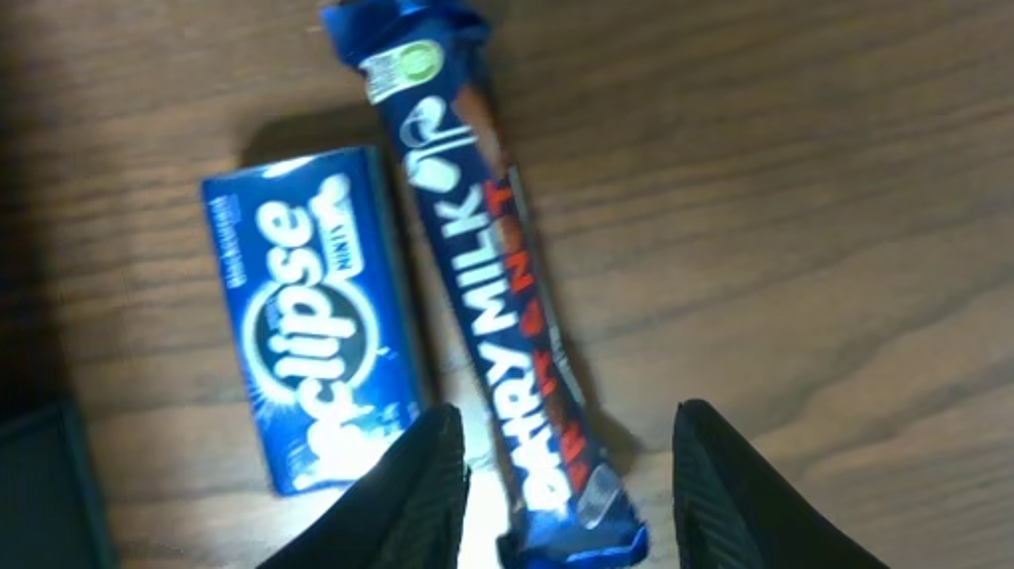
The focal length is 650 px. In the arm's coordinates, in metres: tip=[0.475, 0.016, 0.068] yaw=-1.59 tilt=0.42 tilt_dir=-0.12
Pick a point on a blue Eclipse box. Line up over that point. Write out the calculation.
Blue Eclipse box: pixel (299, 211)
Where the gripper would land: (551, 369)
Error right in the picture ≈ -0.057 m
Error up in the picture ≈ 0.035 m
Picture right, in the arm's axes = (cos(yaw), sin(yaw)) = (cos(-1.59), sin(-1.59)) = (-0.019, -1.000)
Picture up, in the arm's axes = (-sin(yaw), cos(yaw)) = (1.000, -0.019)
Move = error right × picture right + error up × picture up = -0.057 × (-0.019, -1.000) + 0.035 × (1.000, -0.019) = (0.036, 0.056) m
Target = tip + move = (0.475, 0.016) + (0.036, 0.056) = (0.511, 0.072) m
Distance to move = √(0.036² + 0.056²) = 0.067 m
Lined up before moving (within 0.02 m)? 0.067 ≥ 0.02, so no
